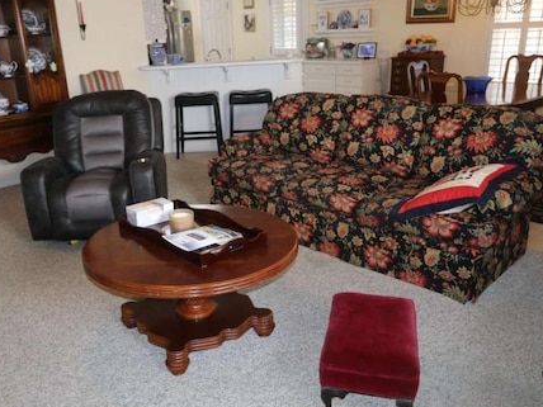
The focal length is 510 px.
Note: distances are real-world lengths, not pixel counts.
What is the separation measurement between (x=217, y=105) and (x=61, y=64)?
1.77 meters

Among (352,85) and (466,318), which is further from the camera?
(352,85)

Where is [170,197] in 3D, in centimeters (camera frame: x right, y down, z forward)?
(-91, -6, 459)

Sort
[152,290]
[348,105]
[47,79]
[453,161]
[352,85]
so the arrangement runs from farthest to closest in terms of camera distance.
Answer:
1. [352,85]
2. [47,79]
3. [348,105]
4. [453,161]
5. [152,290]

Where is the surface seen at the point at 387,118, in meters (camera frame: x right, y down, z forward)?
(0.77, -0.57, 3.56)

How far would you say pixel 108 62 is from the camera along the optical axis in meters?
5.75

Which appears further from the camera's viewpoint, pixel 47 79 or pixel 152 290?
pixel 47 79

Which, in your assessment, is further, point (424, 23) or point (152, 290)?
point (424, 23)

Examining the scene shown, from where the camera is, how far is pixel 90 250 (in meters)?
2.30

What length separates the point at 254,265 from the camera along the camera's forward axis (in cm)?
212

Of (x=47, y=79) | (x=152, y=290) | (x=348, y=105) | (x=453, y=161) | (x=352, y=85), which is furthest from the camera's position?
(x=352, y=85)

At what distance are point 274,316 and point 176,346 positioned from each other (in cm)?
64

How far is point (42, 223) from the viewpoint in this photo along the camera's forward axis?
11.4 ft

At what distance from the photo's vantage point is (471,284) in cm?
274

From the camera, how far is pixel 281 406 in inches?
81.2

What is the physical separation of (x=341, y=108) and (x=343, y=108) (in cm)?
1

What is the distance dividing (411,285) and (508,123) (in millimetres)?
1070

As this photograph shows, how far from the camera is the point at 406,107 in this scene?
3522mm

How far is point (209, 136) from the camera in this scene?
20.9 ft

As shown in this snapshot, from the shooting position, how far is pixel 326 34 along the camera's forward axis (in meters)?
8.52

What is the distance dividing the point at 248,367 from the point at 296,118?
2.22 meters

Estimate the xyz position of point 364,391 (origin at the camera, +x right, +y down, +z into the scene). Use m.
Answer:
(0.33, 0.67, 1.85)

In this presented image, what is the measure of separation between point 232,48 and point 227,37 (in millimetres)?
234
